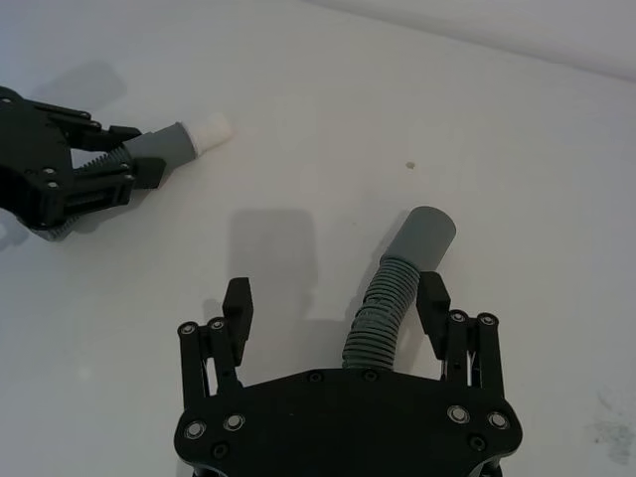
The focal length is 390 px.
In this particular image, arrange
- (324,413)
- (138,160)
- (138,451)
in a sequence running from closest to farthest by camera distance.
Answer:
(324,413), (138,451), (138,160)

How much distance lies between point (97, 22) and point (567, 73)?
0.404 m

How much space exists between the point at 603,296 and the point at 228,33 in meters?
0.342

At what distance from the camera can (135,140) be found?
24.2 cm

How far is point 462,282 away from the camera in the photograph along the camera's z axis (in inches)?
8.90

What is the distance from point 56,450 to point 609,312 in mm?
297

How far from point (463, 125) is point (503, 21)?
11.1 cm

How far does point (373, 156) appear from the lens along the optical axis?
0.881 feet

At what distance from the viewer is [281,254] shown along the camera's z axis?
233 mm

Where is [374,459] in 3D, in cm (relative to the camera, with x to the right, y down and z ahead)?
(1.3, 5.2, 9.2)

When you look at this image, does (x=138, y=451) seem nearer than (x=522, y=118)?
Yes

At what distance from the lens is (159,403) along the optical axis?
0.634ft

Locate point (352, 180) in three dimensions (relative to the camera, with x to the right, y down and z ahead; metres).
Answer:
(0.021, -0.038, 0.259)

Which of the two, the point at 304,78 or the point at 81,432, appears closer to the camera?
the point at 81,432

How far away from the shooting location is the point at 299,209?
9.75 inches

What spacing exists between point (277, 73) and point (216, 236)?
151 mm

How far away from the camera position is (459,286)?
22.5 centimetres

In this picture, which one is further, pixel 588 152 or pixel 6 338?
pixel 588 152

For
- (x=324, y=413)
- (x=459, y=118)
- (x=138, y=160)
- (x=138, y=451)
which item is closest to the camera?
(x=324, y=413)

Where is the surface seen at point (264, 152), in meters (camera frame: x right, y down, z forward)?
(-0.038, -0.059, 0.269)

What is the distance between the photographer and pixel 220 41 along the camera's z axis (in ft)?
1.084

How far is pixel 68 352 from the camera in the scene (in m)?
0.205

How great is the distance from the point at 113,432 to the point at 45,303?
0.278ft
